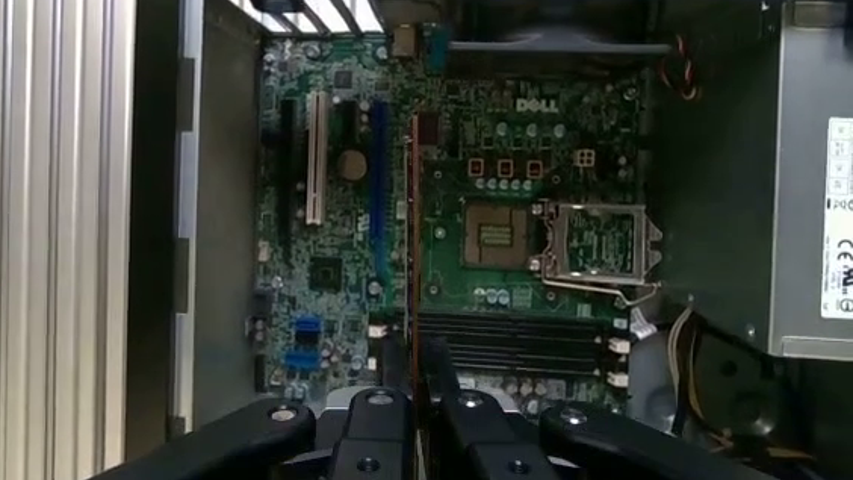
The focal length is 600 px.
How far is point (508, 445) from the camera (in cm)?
9.8
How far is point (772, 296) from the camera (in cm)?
23.3
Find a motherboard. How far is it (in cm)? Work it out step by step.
Location: (531, 233)
Edge pixels: (260, 212), (654, 231)
Span in pixels = √((654 - 260)² + (231 - 212)²) = 394 px
True span ≈ 24.7 cm
Depth = focal length × true span / span in pixels = 600 × 24.7 / 394 = 37.6 cm
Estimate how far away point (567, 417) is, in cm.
10.7
